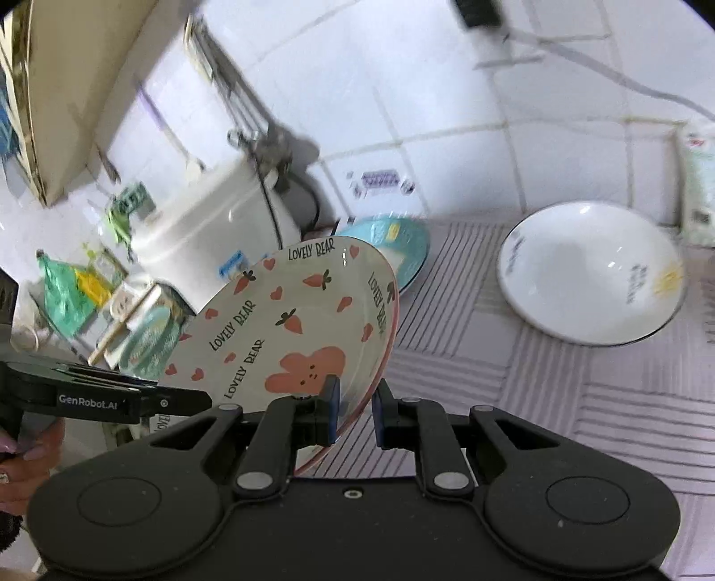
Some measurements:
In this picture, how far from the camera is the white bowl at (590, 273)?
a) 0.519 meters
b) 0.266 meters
b
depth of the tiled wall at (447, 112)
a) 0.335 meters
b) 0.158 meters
a
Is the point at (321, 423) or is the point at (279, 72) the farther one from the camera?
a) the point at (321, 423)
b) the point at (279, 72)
b
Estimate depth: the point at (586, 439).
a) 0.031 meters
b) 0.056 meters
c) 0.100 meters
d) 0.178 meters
d
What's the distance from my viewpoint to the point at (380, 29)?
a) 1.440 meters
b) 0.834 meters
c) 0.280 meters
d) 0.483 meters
c
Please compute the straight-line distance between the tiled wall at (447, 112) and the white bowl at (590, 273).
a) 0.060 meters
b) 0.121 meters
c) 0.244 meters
c
